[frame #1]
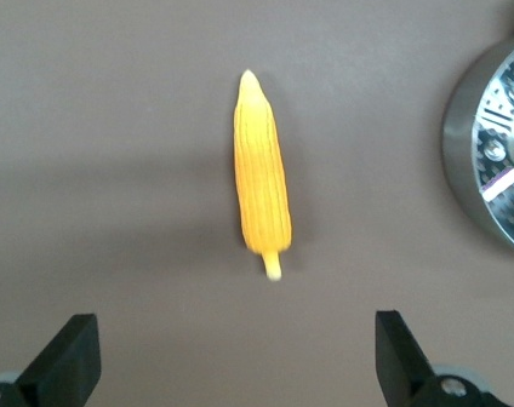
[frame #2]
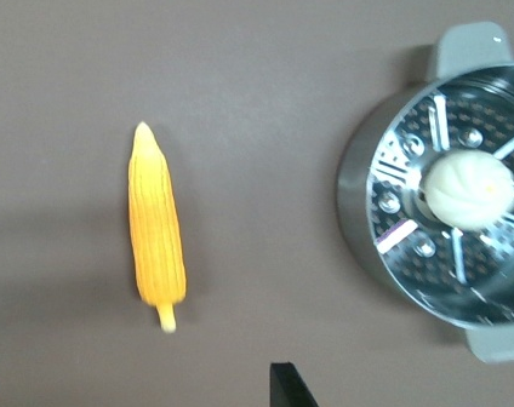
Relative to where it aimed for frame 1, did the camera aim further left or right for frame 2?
right
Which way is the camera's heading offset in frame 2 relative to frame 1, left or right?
right
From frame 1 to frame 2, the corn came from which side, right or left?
right
